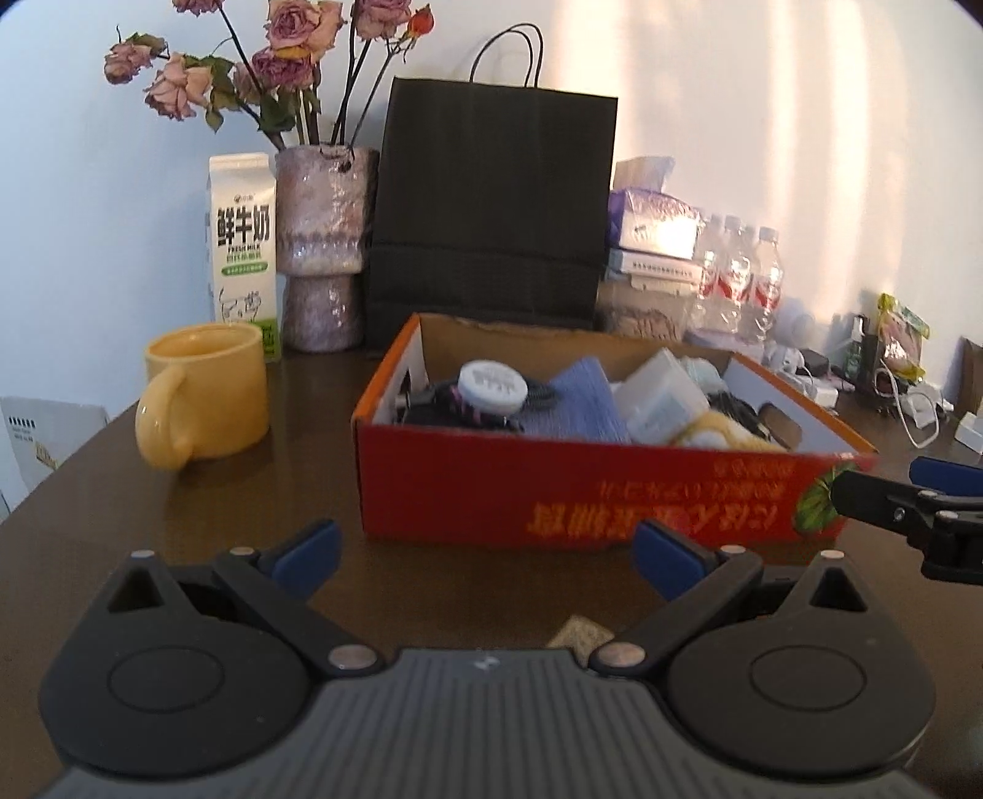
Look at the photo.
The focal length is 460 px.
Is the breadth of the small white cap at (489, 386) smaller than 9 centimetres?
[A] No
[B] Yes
[B]
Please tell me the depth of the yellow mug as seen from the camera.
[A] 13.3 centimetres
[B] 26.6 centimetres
[B]
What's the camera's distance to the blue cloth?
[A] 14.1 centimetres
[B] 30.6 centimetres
[B]
